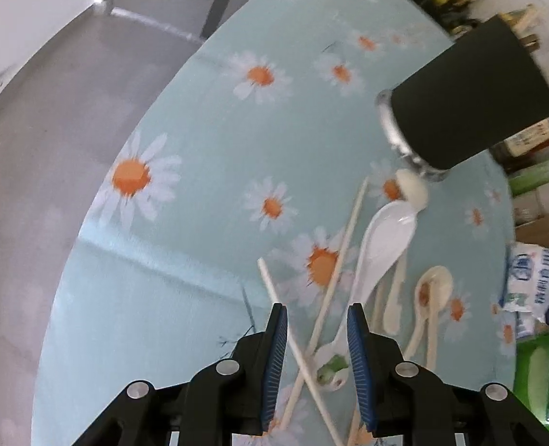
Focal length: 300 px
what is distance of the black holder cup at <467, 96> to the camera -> It's roughly 19.6 centimeters from the lens.
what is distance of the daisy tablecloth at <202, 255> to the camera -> It's roughly 16.4 centimeters from the lens.
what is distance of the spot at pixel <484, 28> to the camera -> It's roughly 16.5 centimeters from the lens.
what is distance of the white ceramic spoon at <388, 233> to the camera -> It's roughly 20.2 centimeters from the lens.
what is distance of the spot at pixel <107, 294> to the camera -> It's roughly 13.6 centimeters from the lens.
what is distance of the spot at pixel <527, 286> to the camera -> It's roughly 27.4 centimeters from the lens.
